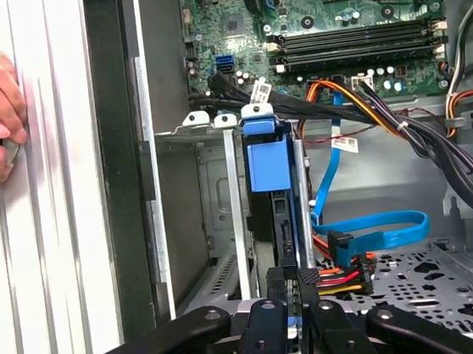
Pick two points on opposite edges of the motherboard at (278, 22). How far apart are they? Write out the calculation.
Real size ≈ 24.2 cm
Endpoints: (182, 22), (445, 22)
Apparent size = 445 - 182 = 263 px
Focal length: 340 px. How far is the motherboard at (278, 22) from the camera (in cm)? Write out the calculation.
Distance = focal length × real size / apparent size = 340 × 24.2 / 263 = 31.3 cm
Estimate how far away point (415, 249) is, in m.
0.330
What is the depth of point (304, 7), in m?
0.320
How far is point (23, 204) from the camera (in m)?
0.365
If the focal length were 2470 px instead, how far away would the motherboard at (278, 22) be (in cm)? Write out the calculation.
Distance = focal length × real size / apparent size = 2470 × 24.2 / 263 = 227.3 cm
